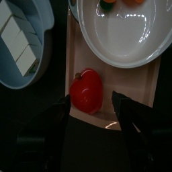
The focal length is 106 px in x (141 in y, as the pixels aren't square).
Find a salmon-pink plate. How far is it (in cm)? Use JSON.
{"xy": [144, 94], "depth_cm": 17.8}
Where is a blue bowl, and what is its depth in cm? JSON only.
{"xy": [47, 51], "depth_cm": 16.7}
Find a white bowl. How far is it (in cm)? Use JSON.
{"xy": [127, 33], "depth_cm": 17.1}
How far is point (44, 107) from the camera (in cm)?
23.7
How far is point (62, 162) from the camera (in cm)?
24.7
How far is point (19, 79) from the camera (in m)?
0.20
